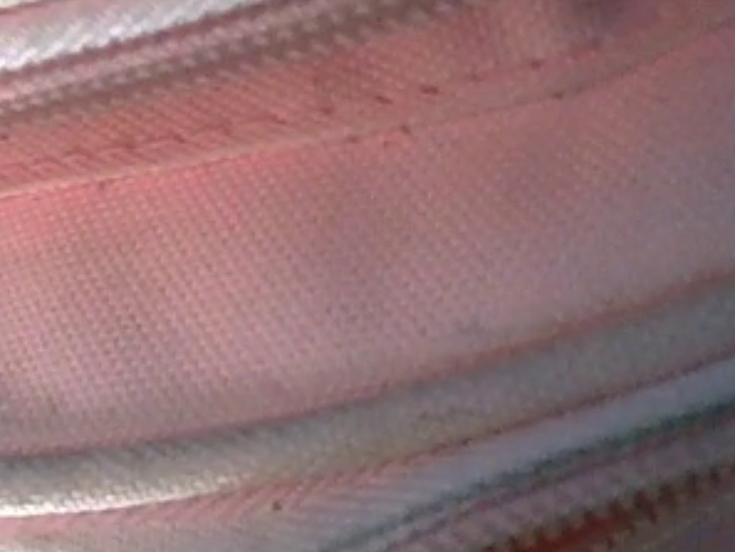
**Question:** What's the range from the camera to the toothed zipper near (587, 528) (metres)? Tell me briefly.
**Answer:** Close to 0.074 metres.

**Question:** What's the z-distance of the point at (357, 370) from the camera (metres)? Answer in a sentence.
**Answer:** The point at (357, 370) sits about 0.078 metres away.

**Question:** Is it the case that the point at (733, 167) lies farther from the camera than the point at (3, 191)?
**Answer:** no

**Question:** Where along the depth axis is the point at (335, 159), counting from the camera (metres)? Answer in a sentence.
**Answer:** It's roughly 0.084 metres from the lens.

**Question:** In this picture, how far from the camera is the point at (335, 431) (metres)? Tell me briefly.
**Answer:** About 0.078 metres from the camera.

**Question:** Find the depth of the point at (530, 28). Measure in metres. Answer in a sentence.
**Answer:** The point at (530, 28) sits about 0.078 metres away.

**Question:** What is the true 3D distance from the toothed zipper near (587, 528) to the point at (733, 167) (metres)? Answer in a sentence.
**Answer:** That's roughly 0.030 metres.

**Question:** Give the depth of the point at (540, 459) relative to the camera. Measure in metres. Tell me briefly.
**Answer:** Maybe 0.074 metres.

